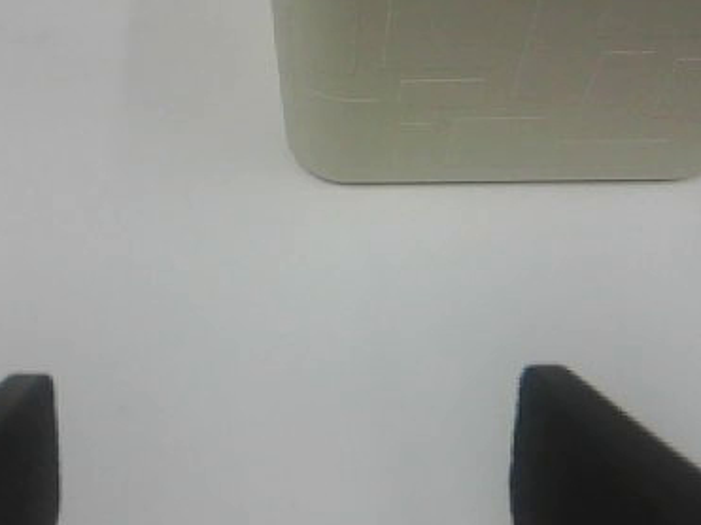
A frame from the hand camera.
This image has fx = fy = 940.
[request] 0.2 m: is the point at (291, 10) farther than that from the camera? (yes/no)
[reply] yes
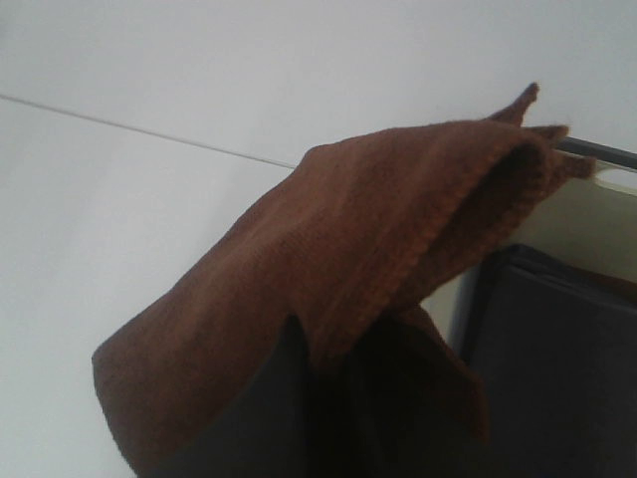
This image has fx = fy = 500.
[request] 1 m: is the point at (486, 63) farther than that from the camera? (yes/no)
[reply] no
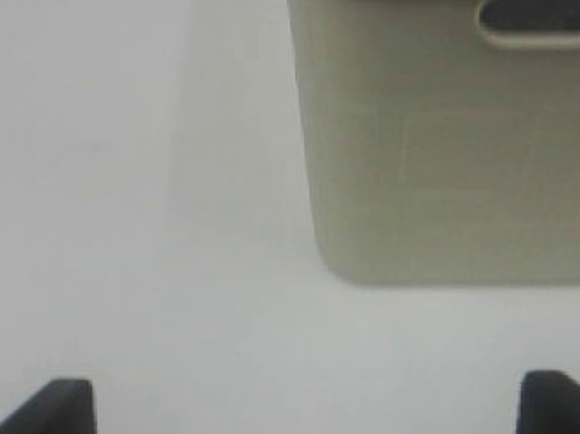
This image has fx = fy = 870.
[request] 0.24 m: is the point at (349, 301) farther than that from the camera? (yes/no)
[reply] yes
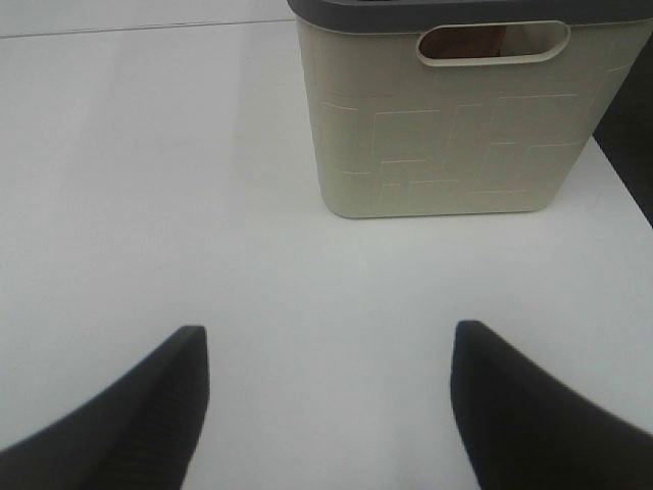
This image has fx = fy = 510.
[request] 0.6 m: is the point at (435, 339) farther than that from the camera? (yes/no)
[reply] no
